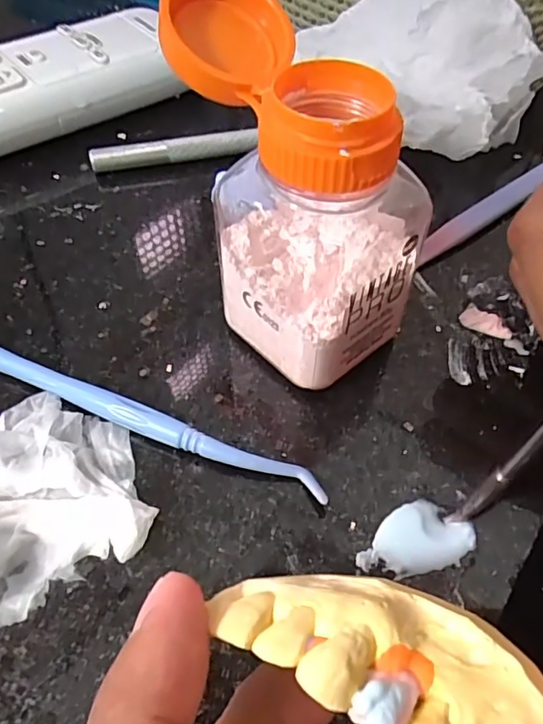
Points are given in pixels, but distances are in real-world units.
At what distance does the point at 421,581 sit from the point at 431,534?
0.038 feet

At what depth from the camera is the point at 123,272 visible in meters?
0.178

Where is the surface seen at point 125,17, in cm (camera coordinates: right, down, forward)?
(-5.9, -14.2, 24.0)

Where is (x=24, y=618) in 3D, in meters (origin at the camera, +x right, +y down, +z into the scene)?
(-0.051, 0.054, 0.112)

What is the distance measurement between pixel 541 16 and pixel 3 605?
0.918ft

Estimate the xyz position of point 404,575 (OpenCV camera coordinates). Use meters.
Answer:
(0.031, 0.049, 0.117)

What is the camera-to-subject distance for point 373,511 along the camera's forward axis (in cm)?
12.7

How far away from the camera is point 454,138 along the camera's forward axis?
0.183 metres

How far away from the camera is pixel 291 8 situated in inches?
11.39

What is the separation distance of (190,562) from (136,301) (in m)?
0.084

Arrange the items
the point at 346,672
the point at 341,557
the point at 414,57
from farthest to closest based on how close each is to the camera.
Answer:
the point at 414,57, the point at 341,557, the point at 346,672

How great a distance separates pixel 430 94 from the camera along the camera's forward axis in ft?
0.656

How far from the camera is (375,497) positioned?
13.0 cm

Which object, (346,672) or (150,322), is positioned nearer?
(346,672)

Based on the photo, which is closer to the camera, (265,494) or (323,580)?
(323,580)

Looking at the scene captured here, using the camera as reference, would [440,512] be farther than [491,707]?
Yes

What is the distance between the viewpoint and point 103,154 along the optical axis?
0.673 feet

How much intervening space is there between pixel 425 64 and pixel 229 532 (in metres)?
0.180

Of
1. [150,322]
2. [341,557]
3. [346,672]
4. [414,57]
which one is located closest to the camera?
[346,672]

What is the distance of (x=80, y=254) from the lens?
0.601 feet

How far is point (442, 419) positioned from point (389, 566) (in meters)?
0.044

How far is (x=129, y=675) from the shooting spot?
2.62 inches

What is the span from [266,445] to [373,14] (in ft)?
0.580
